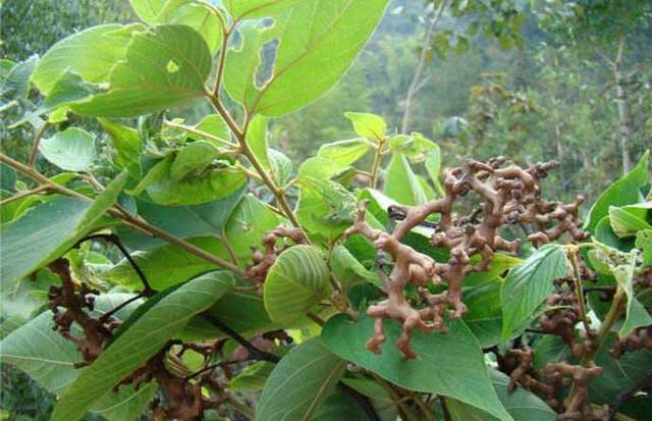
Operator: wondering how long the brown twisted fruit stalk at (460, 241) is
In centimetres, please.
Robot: ~12.3 centimetres
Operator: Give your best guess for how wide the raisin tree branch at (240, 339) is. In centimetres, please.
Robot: ~0.5 centimetres
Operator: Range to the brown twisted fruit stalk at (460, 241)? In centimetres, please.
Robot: ~65.6 centimetres
